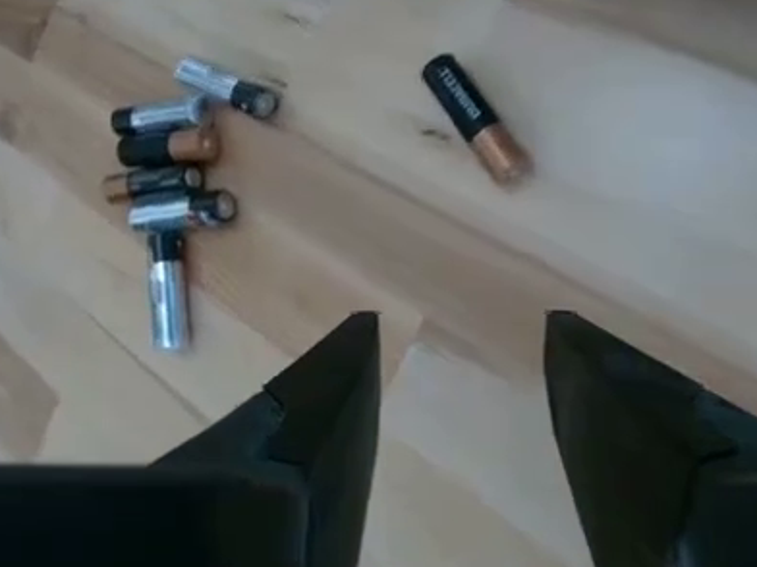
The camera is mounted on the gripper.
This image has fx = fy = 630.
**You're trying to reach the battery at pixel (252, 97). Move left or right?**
left

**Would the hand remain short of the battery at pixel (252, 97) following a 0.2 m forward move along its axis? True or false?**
false

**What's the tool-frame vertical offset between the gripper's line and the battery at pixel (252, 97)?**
up: 0.021 m

